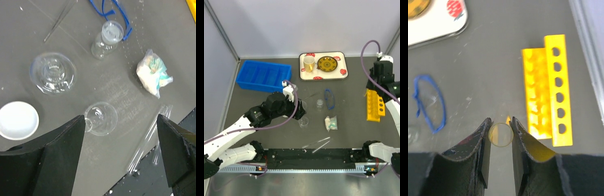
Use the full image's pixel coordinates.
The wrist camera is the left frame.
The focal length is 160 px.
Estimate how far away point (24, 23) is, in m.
0.310
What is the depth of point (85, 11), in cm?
35.3
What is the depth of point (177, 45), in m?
0.431
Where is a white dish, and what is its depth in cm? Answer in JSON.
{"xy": [17, 120], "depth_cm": 27.6}
